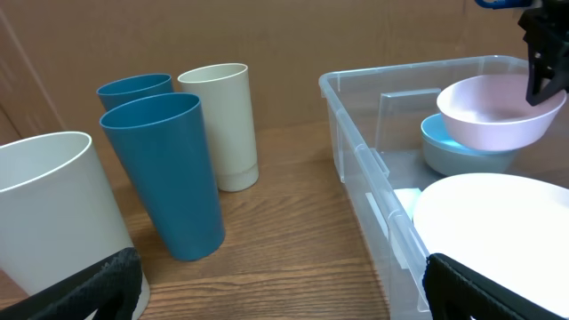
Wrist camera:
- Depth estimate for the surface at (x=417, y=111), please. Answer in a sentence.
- Seen from the camera, the surface at (x=417, y=111) lies at a depth of 44.6 cm.
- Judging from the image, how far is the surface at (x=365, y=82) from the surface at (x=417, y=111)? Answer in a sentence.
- Measured point to point, the surface at (x=365, y=82) and the surface at (x=417, y=111) are 9.7 cm apart.
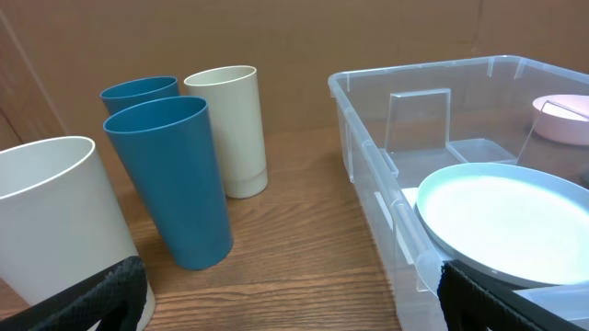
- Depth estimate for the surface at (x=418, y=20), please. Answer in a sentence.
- Seen from the camera, the surface at (x=418, y=20) lies at a depth of 53.1 cm.
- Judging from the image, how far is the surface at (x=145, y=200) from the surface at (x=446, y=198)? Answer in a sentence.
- Measured point to point, the surface at (x=145, y=200) and the surface at (x=446, y=198) are 30.0 cm apart.
